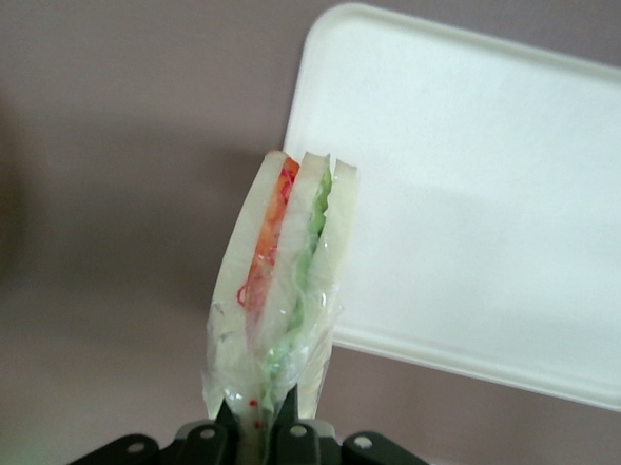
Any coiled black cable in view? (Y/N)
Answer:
N
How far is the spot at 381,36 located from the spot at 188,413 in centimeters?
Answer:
39.8
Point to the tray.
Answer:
480,193
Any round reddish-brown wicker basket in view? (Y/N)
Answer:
N
